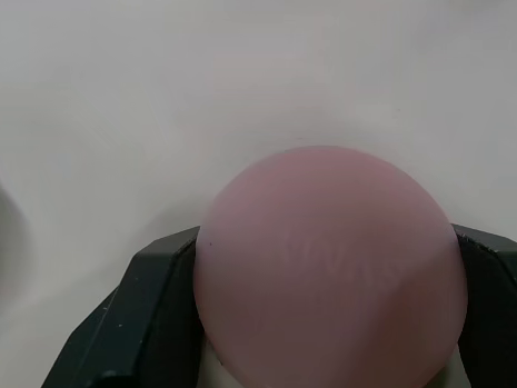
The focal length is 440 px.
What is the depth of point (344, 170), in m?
0.087
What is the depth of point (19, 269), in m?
0.102
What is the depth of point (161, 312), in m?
0.063
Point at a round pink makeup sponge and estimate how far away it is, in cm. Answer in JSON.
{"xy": [330, 278], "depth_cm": 7.5}
